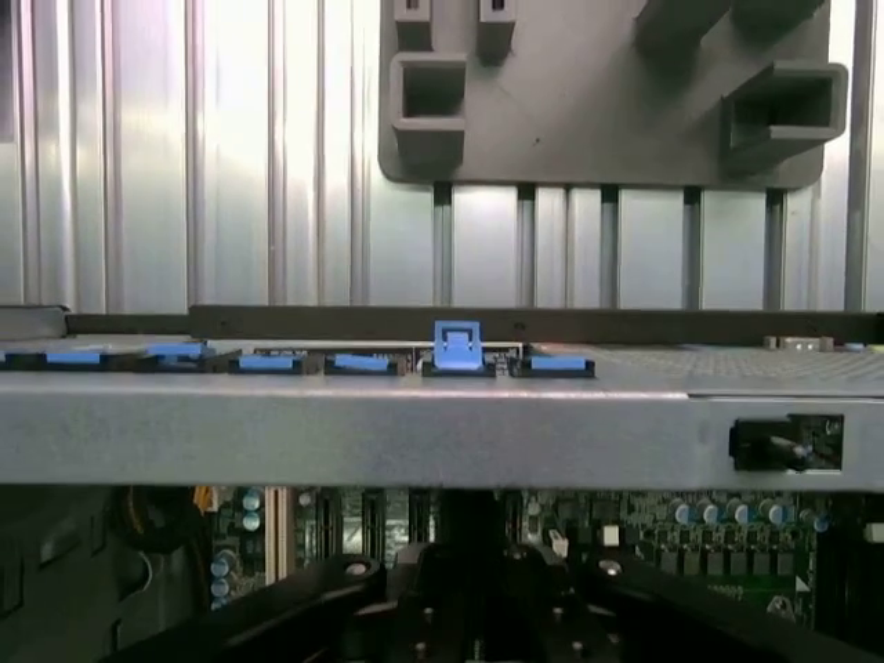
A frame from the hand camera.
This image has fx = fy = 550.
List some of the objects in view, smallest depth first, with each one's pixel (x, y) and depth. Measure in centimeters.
black plastic latch: [763, 444], 9.1 cm
blue plastic clip: [539, 362], 11.3 cm
blue plastic clip: [252, 362], 11.3 cm
blue plastic clip: [75, 357], 11.4 cm
blue plastic clip: [341, 361], 11.4 cm
blue plastic clip: [174, 351], 11.5 cm
blue plastic clip: [457, 346], 12.6 cm
gray plastic fixture: [497, 18], 22.2 cm
gray plastic fixture: [426, 89], 22.5 cm
gray plastic fixture: [788, 109], 23.2 cm
green circuit board: [750, 547], 24.2 cm

